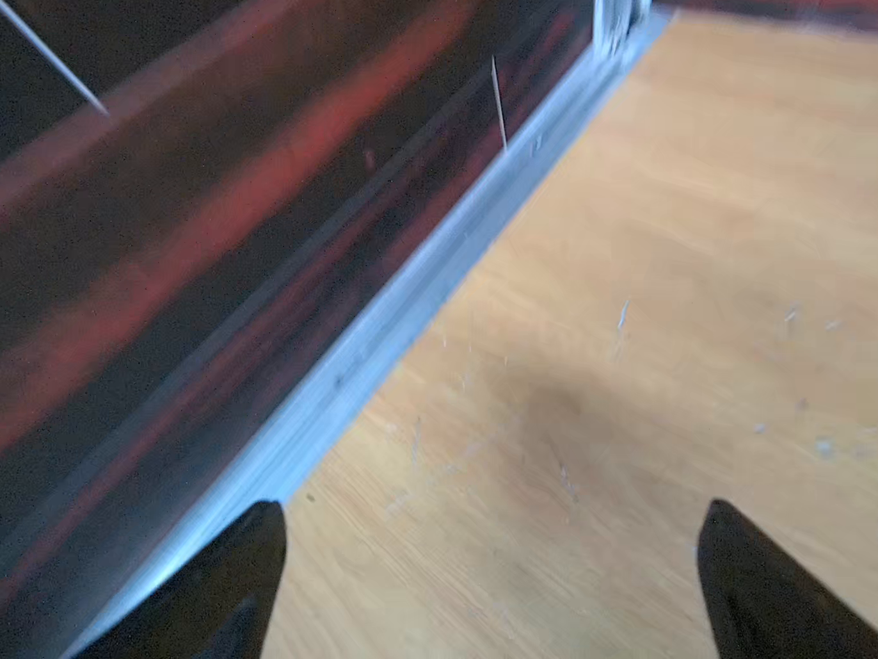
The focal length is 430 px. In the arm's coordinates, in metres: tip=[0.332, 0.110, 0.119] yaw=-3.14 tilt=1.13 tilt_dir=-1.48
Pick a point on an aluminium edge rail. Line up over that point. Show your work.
Aluminium edge rail: pixel (384, 323)
Going straight down, the gripper lands at: (528, 574)
Gap right in the picture ≈ -0.085 m
Gap up in the picture ≈ 0.130 m
Picture right, in the arm's axes = (cos(yaw), sin(yaw)) = (cos(-3.14), sin(-3.14)) = (-1.000, -0.002)
Picture up, in the arm's axes = (-sin(yaw), cos(yaw)) = (0.002, -1.000)
Move = gap right * picture right + gap up * picture up = -0.085 * (-1.000, -0.002) + 0.130 * (0.002, -1.000) = (0.085, -0.130) m
Goal = tip + move = (0.332, 0.110) + (0.085, -0.130) = (0.417, -0.020) m
Distance to move = sqrt(0.085^2 + (-0.130)^2) = 0.155 m
Lined up before the move (within 0.02 m)? 0.155 >= 0.02, so no
